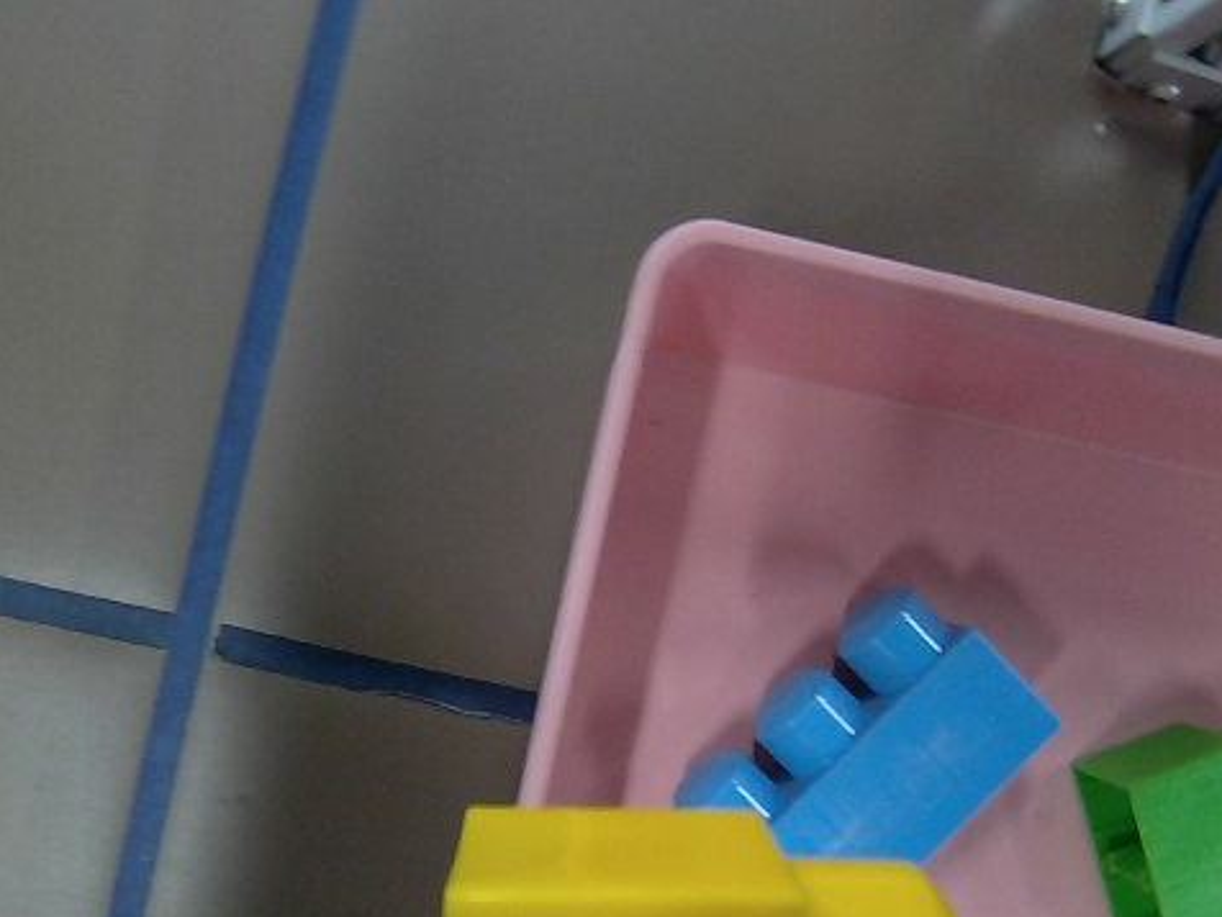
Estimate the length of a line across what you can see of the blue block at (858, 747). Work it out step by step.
Physical size ≈ 5.9 cm
Endpoints: (790, 679), (948, 837)
Size in the image = √((948 - 790)² + (837 - 679)²) = 223 px
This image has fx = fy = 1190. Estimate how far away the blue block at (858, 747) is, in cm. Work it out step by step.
Depth = focal length · physical size / size in the image = 1190 · 5.9 / 223 = 31.5 cm
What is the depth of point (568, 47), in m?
0.322
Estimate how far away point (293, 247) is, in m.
0.318
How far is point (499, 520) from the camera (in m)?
0.331
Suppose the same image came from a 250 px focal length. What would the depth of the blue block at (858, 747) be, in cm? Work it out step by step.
Depth = focal length · physical size / size in the image = 250 · 5.9 / 223 = 6.6 cm
